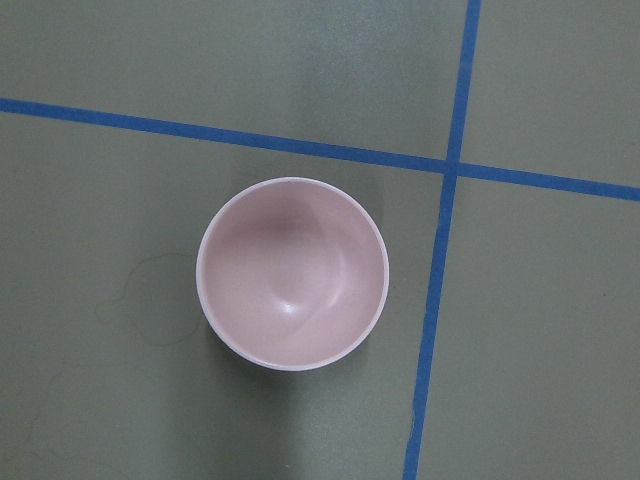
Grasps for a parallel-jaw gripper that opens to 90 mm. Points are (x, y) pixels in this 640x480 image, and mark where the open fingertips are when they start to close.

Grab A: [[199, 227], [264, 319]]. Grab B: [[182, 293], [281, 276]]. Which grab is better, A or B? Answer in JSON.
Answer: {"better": "B", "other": "slips"}

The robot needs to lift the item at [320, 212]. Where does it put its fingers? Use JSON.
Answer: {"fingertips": [[316, 292], [368, 344]]}

